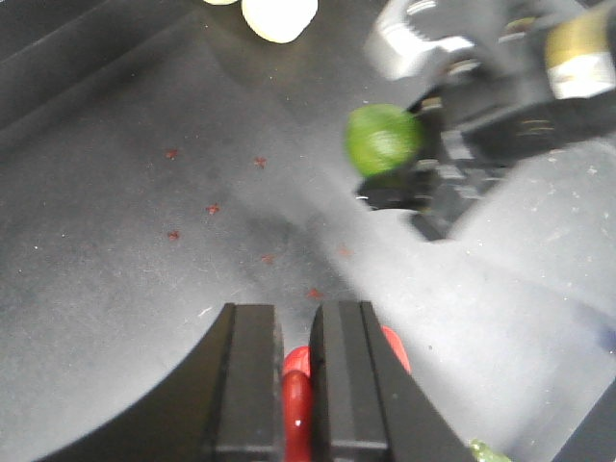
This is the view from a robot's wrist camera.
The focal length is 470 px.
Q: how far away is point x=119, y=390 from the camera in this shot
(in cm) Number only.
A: 43.3
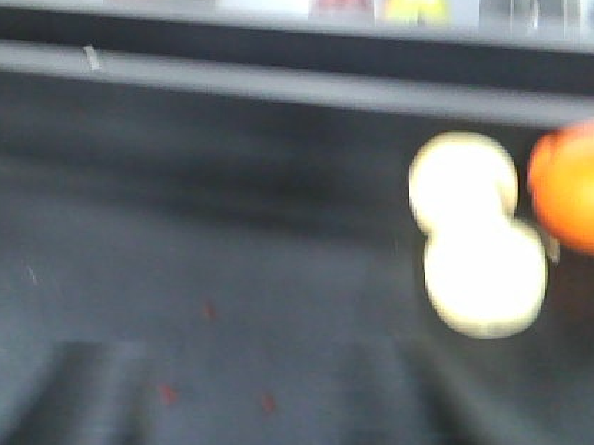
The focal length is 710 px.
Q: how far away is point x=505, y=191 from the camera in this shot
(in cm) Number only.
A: 56.3
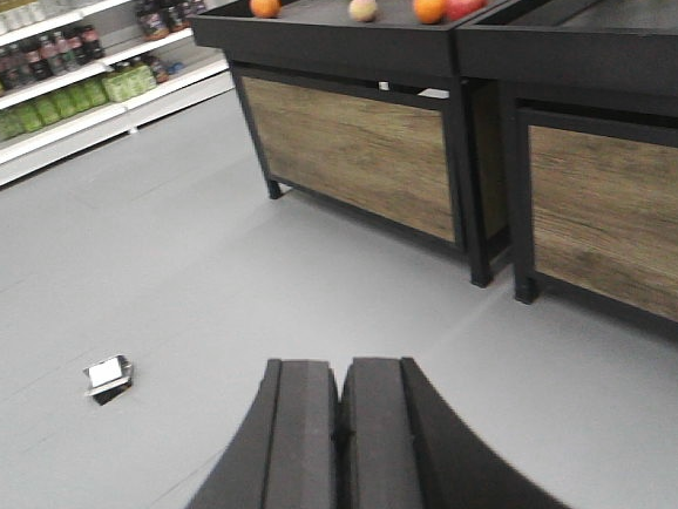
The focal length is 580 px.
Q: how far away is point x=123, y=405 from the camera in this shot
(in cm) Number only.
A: 152.9
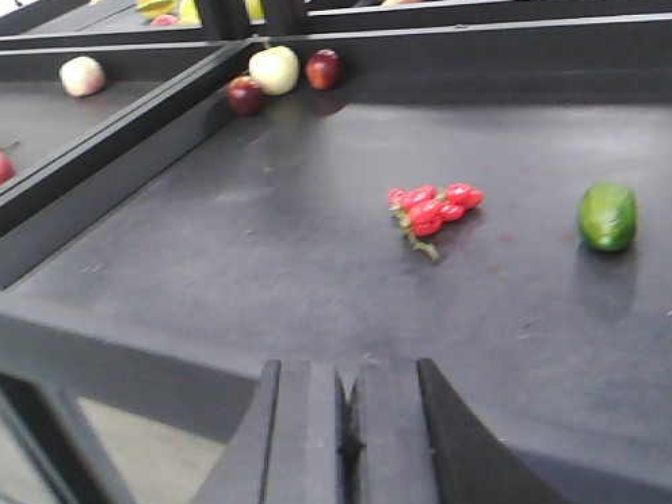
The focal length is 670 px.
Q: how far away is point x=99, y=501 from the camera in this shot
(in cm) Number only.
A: 114.8
